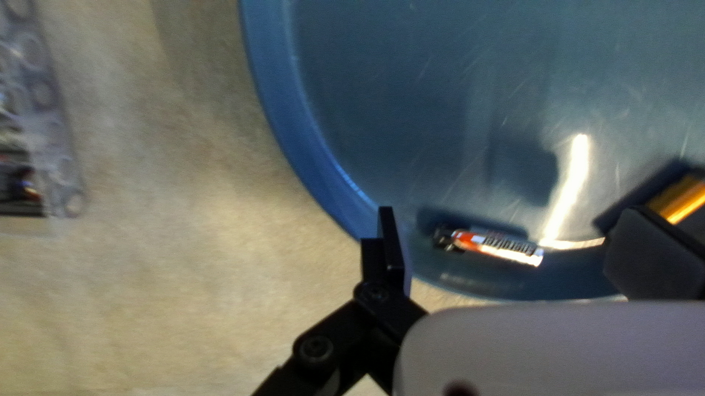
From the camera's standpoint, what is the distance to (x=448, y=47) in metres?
0.152

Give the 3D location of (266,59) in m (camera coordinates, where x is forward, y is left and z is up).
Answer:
(0.138, 0.030, 0.052)

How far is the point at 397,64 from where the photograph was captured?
0.506 feet

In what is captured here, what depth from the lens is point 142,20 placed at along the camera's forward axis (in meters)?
0.151

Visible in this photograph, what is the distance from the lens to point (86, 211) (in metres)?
0.186

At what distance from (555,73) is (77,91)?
0.649ft

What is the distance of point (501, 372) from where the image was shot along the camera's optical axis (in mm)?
68

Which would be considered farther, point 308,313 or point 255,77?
point 308,313

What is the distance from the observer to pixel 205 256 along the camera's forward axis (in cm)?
19.6

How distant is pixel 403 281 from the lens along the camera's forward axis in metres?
0.111

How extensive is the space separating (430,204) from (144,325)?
0.556 ft

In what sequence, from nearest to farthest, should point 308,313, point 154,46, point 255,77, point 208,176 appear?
point 255,77 < point 154,46 < point 208,176 < point 308,313

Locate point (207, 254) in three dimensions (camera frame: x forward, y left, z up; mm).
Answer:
(195, 72, -25)

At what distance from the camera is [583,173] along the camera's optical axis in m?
0.173

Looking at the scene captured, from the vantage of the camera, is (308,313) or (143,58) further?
(308,313)

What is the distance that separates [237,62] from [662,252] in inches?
6.60

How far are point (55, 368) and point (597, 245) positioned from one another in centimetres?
30.7
